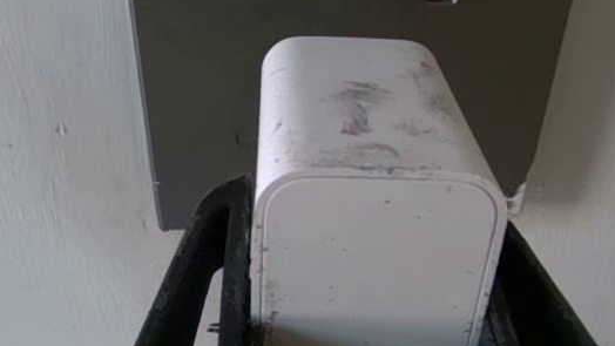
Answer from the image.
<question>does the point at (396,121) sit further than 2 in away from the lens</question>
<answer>Yes</answer>
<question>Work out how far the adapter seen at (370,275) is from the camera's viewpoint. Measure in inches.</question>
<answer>3.6</answer>
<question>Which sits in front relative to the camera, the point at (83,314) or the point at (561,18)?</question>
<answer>point at (561,18)</answer>
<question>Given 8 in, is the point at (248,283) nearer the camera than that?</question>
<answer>Yes</answer>
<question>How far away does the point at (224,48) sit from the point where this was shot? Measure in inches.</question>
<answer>6.5</answer>
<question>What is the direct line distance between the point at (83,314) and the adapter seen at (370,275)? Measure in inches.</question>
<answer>5.7</answer>
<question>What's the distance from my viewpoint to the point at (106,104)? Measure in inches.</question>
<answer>7.1</answer>
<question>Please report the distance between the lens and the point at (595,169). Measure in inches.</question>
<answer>8.4</answer>
